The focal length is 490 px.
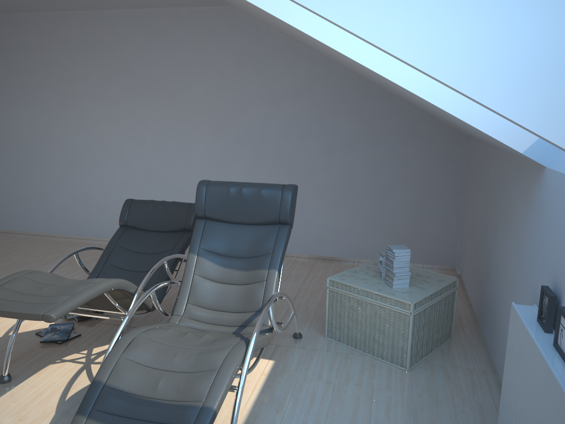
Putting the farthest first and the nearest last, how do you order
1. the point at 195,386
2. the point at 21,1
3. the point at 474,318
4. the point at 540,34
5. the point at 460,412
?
the point at 21,1 > the point at 474,318 > the point at 460,412 > the point at 195,386 > the point at 540,34

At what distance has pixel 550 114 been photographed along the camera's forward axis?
1.27 meters

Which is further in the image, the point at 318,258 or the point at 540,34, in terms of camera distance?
the point at 318,258

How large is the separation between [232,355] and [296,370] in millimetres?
1045

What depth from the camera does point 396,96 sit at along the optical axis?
5.02 meters

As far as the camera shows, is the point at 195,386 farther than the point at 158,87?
No

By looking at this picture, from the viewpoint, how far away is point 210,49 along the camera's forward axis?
578cm

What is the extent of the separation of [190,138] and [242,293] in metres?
3.24

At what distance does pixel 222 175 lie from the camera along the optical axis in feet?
19.9

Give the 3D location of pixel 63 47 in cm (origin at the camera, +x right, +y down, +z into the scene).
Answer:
(-279, -208, 621)

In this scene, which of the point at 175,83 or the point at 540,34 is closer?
the point at 540,34

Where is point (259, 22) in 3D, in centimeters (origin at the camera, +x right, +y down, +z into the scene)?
(-27, -216, 560)

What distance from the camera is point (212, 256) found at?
135 inches

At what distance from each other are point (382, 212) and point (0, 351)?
3985 mm

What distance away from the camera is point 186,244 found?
4.13 meters

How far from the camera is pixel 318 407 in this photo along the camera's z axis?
2.98 meters

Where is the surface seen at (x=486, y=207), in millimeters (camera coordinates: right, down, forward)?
(1722, -40, 4132)

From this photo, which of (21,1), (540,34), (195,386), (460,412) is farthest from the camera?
(21,1)

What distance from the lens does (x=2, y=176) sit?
6798 millimetres

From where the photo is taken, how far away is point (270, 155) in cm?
587

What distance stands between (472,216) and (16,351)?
4.15 metres

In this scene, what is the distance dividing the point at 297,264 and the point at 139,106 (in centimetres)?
278

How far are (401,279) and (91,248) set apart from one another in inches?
98.2
